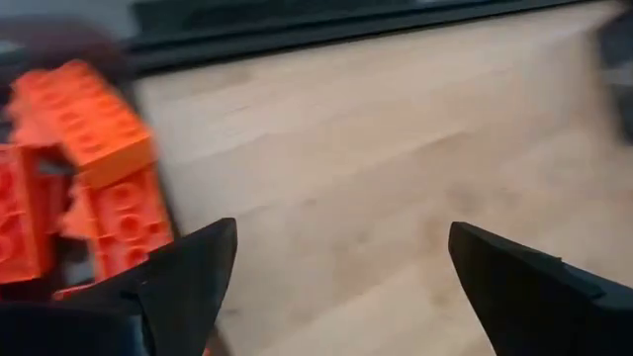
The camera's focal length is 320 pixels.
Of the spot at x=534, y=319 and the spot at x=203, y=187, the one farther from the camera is the spot at x=203, y=187.
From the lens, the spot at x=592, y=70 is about 43.1 cm away.
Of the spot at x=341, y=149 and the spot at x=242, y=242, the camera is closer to the spot at x=242, y=242.
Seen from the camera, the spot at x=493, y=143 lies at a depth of 33.9 cm.
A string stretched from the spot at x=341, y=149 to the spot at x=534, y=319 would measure 20.8 cm.
